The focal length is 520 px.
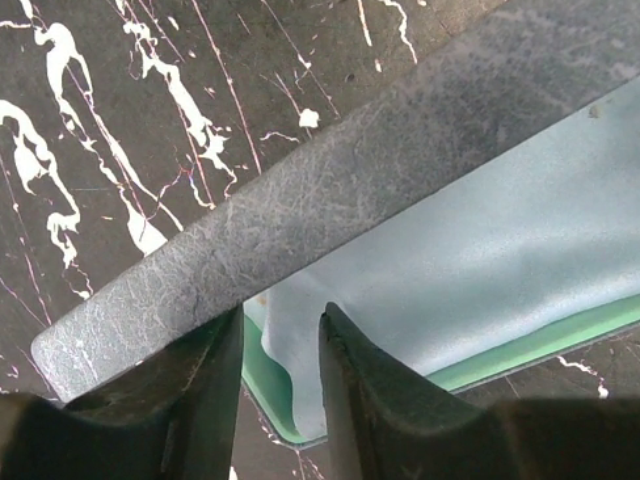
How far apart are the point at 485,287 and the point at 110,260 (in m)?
0.143

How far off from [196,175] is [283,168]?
10.8 cm

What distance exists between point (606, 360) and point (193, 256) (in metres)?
0.130

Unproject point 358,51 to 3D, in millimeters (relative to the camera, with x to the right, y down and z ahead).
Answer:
(11, -56, 155)

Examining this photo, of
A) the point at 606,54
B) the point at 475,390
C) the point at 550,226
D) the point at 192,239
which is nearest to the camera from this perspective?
the point at 606,54

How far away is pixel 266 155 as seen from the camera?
0.565 ft

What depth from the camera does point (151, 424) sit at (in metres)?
0.056

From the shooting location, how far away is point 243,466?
213mm

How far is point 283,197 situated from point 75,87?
145 mm

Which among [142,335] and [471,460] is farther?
[142,335]

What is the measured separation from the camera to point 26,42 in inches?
7.43

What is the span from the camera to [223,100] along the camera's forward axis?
0.563 ft

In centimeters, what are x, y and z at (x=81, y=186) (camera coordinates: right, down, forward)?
(-9.5, -2.1, 19.9)

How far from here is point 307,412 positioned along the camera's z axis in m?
0.181

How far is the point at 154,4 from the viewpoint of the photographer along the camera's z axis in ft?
0.556

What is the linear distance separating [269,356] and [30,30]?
5.97 inches

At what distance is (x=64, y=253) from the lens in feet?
0.695

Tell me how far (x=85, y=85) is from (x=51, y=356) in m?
0.116

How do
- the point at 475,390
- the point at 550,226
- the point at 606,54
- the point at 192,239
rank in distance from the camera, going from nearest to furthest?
the point at 606,54 → the point at 192,239 → the point at 550,226 → the point at 475,390

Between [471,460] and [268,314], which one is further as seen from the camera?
[268,314]

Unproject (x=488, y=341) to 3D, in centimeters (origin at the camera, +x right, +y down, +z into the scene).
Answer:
(5.1, 3.1, 16.0)

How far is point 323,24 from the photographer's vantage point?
0.510 ft

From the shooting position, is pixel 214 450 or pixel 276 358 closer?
pixel 214 450
